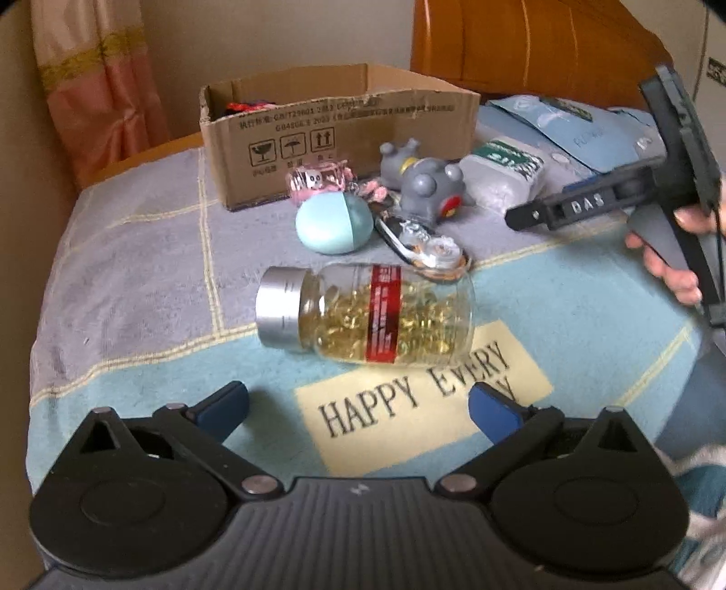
[request] Which object lies further away from the lens, the cardboard box at x=340, y=132 or the teal egg-shaped case at x=331, y=224? Reply in plain English.
[reply] The farther one is the cardboard box.
[request] Which object lies further away from the lens, the cotton swab box at x=504, y=174 or the capsule bottle at x=367, y=312? Reply in plain English.
[reply] The farther one is the cotton swab box.
[request] Which object lies further away from the lens, the pink trinket at x=313, y=179 or the bed at x=135, y=282? Reply in plain English.
[reply] The farther one is the pink trinket.
[request] Which object lies further away from the lens, the grey toy at x=419, y=186 or the spot at x=487, y=472? Reply in plain English.
[reply] The farther one is the grey toy at x=419, y=186.
[request] Which object lies further away from the lens, the spot at x=173, y=167 or the spot at x=492, y=176? Reply in plain English.
[reply] The farther one is the spot at x=173, y=167.
